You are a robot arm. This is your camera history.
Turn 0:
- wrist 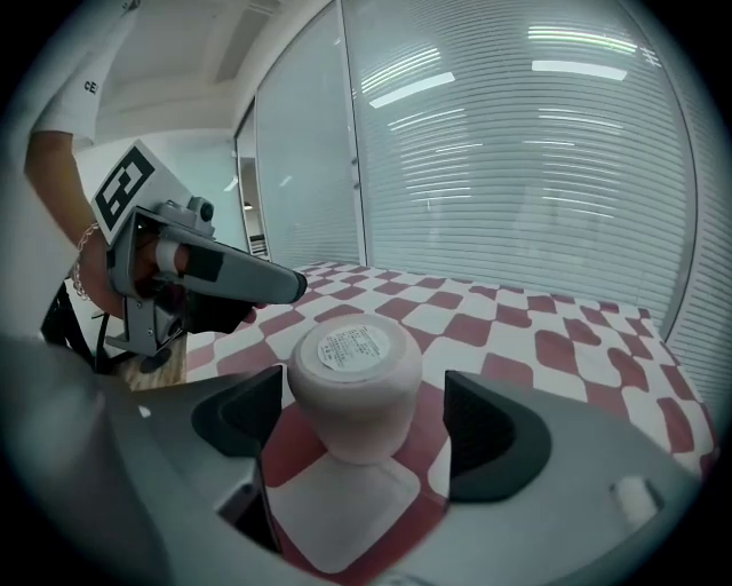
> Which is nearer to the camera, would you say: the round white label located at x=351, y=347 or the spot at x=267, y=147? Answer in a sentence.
The round white label located at x=351, y=347 is the nearer one.
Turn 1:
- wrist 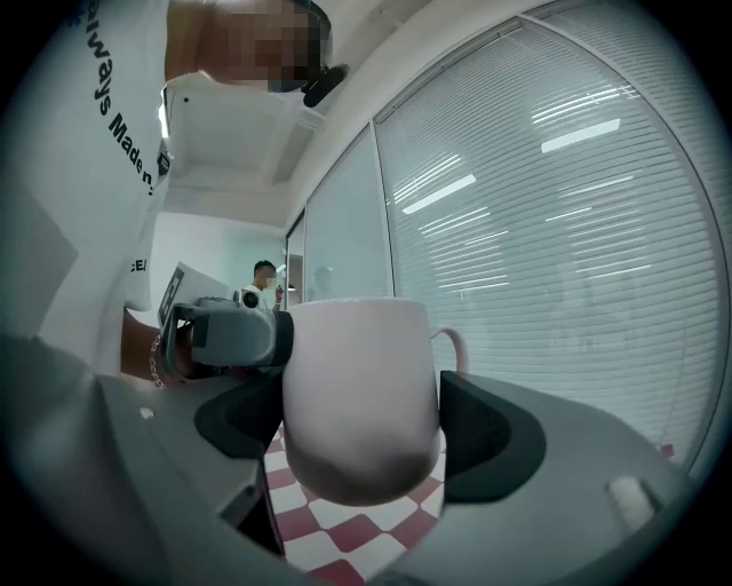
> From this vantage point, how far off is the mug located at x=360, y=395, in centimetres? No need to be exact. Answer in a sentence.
The depth is 5 cm.
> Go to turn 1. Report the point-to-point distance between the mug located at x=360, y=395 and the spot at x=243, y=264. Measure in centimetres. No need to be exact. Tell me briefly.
Approximately 273 cm.
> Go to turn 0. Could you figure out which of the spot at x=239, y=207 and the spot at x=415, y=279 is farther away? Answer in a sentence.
I think the spot at x=239, y=207.
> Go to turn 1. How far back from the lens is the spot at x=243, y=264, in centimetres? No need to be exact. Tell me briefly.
214 cm from the camera.
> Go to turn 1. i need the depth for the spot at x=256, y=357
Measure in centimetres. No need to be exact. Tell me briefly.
Roughly 6 cm from the viewpoint.
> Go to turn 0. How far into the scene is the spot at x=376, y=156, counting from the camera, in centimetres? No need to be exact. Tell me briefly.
Depth: 52 cm.
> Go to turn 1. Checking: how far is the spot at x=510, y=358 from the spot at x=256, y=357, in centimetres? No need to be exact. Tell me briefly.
Close to 56 cm.
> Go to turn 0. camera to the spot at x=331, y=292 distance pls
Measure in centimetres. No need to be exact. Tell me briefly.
Close to 45 cm.
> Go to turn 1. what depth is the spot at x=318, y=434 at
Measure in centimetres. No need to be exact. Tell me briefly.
Depth: 5 cm.
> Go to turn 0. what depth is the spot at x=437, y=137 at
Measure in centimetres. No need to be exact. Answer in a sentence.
It's 38 cm away.
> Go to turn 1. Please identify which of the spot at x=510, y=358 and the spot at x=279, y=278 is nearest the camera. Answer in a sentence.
The nearer one is the spot at x=510, y=358.
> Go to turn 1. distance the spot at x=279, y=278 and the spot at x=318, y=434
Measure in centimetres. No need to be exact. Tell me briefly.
Roughly 266 cm in a straight line.
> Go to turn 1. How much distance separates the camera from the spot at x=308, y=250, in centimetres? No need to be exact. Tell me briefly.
About 159 cm from the camera.
